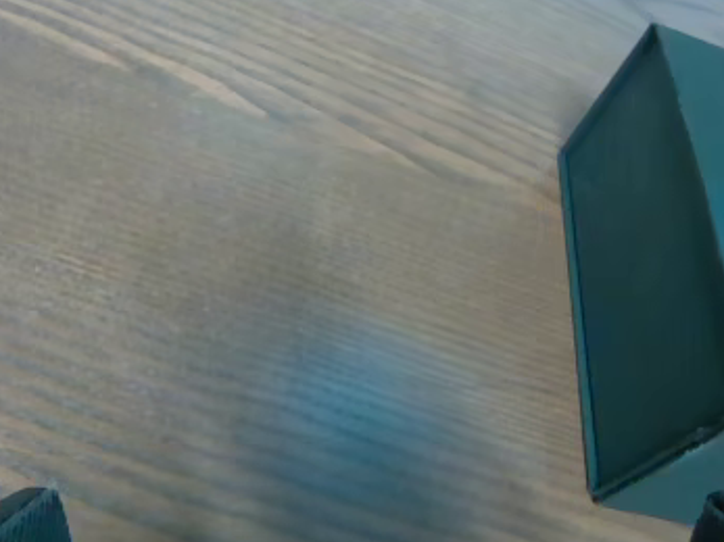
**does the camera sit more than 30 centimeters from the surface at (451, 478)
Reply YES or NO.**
NO

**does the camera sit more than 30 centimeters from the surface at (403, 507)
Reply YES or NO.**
NO

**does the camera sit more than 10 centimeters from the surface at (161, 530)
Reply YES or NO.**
YES

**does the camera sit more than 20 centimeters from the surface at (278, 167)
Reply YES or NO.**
YES

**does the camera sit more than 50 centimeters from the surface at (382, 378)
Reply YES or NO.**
NO

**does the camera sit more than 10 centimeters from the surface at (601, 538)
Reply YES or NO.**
YES

